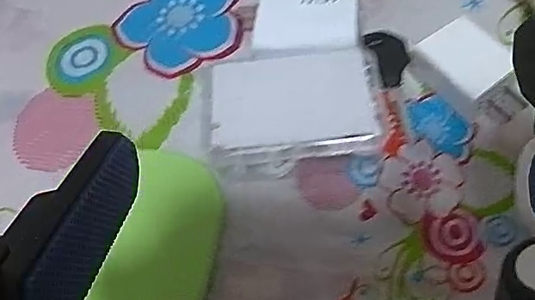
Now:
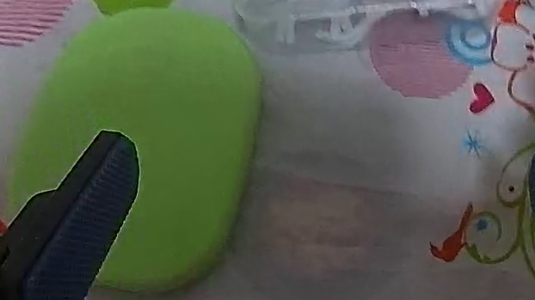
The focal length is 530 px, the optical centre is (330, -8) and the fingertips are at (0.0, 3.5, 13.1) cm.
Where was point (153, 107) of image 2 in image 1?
[151, 219]
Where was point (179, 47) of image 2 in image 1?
[167, 179]
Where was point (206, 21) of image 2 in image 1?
[186, 160]
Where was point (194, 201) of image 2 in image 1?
[180, 278]
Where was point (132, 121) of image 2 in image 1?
[137, 227]
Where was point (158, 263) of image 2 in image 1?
out of view
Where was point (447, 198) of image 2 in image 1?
[341, 275]
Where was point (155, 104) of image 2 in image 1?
[152, 218]
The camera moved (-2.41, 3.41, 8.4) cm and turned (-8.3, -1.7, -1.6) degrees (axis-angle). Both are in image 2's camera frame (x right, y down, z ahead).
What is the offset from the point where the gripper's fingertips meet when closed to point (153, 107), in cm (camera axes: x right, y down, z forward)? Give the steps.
Match in image 1: (151, 219)
Lens distortion: too large to triangulate
Depth ≈ 14.7 cm
Right of the camera ≈ -5.2 cm
Down from the camera ≈ 3.4 cm
Offset = (right, down, depth) − fingertips = (-5.2, 3.4, 14.7) − (0.0, 3.5, 13.1) = (-5.2, -0.1, 1.6) cm
Between the fingers? no
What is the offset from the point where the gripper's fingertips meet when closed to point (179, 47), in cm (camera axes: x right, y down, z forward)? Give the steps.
Match in image 1: (167, 179)
Lens distortion: too large to triangulate
Depth ≈ 16.0 cm
Right of the camera = (x − centre x) × depth / focal length = (179 − 330) × 16.0 / 530 = -4.6 cm
Down from the camera = (y − centre y) × depth / focal length = (47 − (-8)) × 16.0 / 530 = 1.7 cm
Offset = (right, down, depth) − fingertips = (-4.6, 1.7, 16.0) − (0.0, 3.5, 13.1) = (-4.6, -1.8, 2.9) cm
Between the fingers? no
